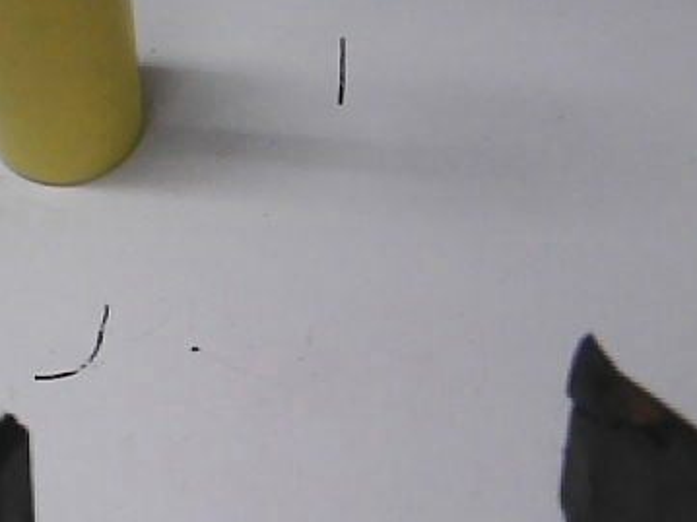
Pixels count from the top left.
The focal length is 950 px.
Input: Am I right that the spot at 212,328 is closer to the camera than the spot at 16,468, or not?
Output: No.
Input: Am I right that the spot at 33,243 is closer to the camera than the spot at 265,2, or not?
Output: Yes.
Input: Am I right that the spot at 136,311 is closer to the camera than the spot at 321,90, or not?
Output: Yes.
Input: How far off is the spot at 16,468 from the spot at 136,311?
Output: Straight-line distance, the spot at 136,311 to the spot at 16,468: 0.246 metres.
Input: Can you tell how far the spot at 148,350 is from the camera?
Output: In this image, the depth of the spot at 148,350 is roughly 0.347 metres.
Input: How far apart, point to point, are the spot at 148,350 and the spot at 321,90?
Output: Between the spot at 148,350 and the spot at 321,90, the distance is 0.140 metres.
